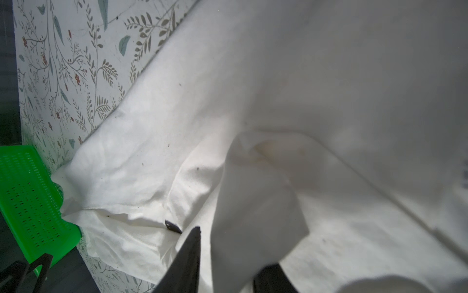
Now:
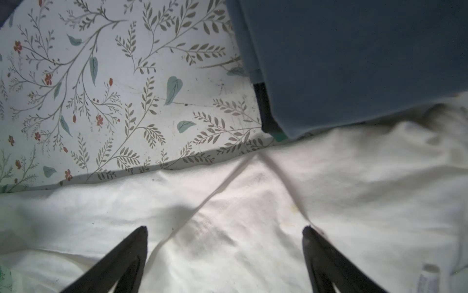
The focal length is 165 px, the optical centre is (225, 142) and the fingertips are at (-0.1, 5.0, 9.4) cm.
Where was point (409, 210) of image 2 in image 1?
out of view
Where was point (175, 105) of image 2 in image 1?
[111, 25]
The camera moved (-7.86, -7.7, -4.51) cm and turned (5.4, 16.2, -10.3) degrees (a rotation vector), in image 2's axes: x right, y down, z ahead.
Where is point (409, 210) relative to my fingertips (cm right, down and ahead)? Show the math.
Match in image 1: out of view, so can't triangulate
Depth ~ 11.3 cm
Right of the camera ~ 12.7 cm
Down from the camera ~ 4.4 cm
From the fingertips = (right, down, depth) - fingertips = (12.7, 4.4, 11.3) - (-0.1, 5.0, 9.4) = (12.8, -0.6, 1.9) cm
If I closed now, would that point be between the fingertips? no
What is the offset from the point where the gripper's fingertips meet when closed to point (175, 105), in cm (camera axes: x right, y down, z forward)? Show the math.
Match in image 1: (111, 25)
Lens distortion: small
Corrected for the turn = (111, 25) rotated by (-5.4, -16.2, 10.3) degrees = (66, -5)
Parallax in y = -5 - 105 = -110 px
Pixels from centre = -5 - 142 = -147 px
Depth = (focal length * move down - pixels from centre * move ahead) / parallax = (165 * (-7.7) - (-147) * (-4.51)) / (-110) = (-1270.5 - 662.97) / (-110) = -1933.47 / (-110) = 17.6 cm
Right of the camera ~ -5.3 cm
Down from the camera ~ -3.7 cm
From the fingertips = (right, down, depth) - fingertips = (-5.3, -3.7, 17.6) - (-0.1, 5.0, 9.4) = (-5.2, -8.7, 8.2) cm
If I closed now, would that point be between the fingertips? no
